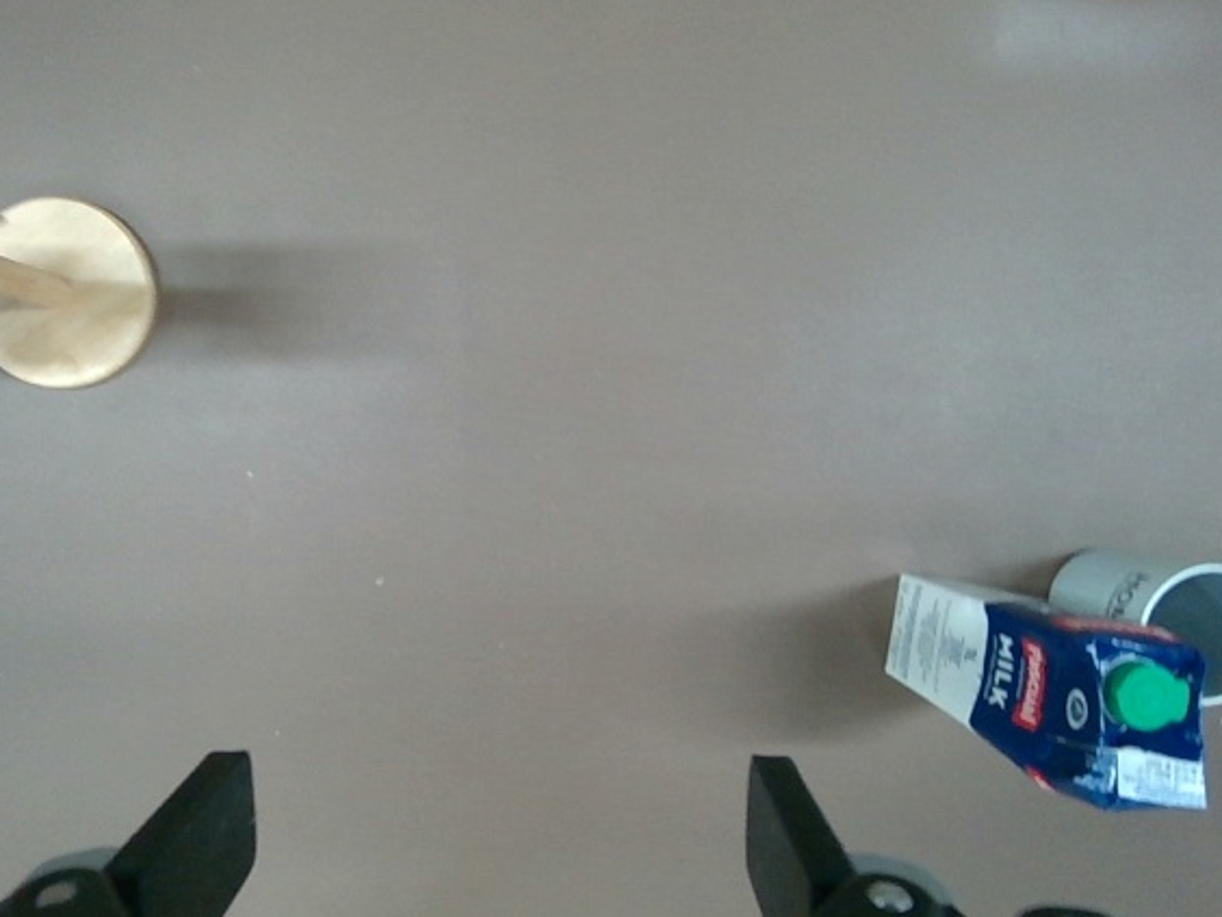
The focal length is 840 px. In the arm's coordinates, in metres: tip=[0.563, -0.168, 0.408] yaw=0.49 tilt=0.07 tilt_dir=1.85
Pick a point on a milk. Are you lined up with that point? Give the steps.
Milk: at (1056, 696)
Spot straight below the gripper: (531, 566)
Offset right in the image ≈ 0.261 m
Offset up in the image ≈ -0.052 m
Image right, in the arm's axes = (cos(yaw), sin(yaw)) = (cos(0.49), sin(0.49)) = (0.882, 0.471)
Image up, in the arm's axes = (-sin(yaw), cos(yaw)) = (-0.471, 0.882)
Move = offset right · image right + offset up · image up = 0.261 · (0.882, 0.471) + (-0.052) · (-0.471, 0.882) = (0.255, 0.077) m
Goal = tip + move = (0.563, -0.168) + (0.255, 0.077) = (0.818, -0.091) m
Distance to move = √(0.255² + 0.077²) = 0.266 m
Lined up (within 0.02 m)? 0.266 ≥ 0.02, so no
